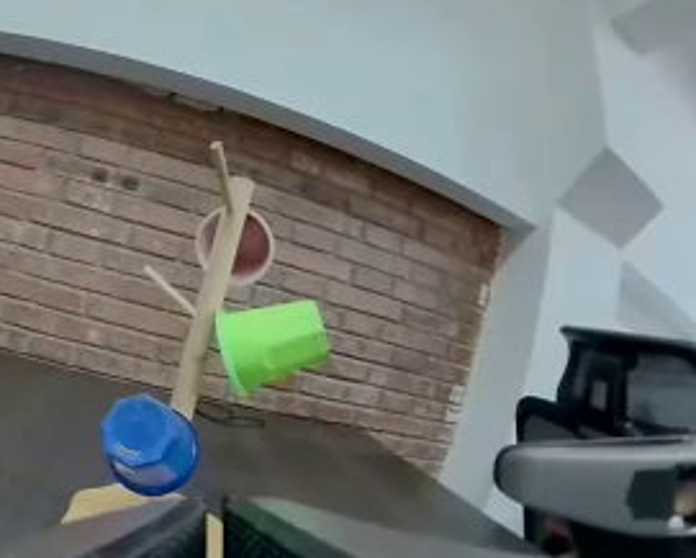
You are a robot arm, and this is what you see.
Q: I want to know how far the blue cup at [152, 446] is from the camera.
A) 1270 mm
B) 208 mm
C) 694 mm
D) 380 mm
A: B) 208 mm
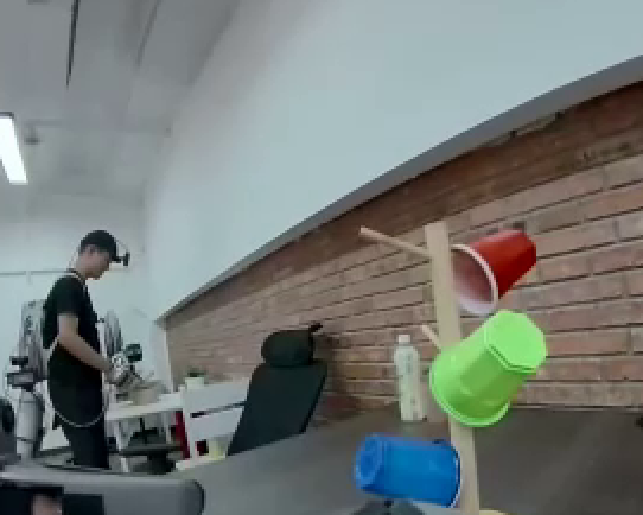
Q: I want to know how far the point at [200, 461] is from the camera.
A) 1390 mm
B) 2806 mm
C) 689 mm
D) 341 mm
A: A) 1390 mm
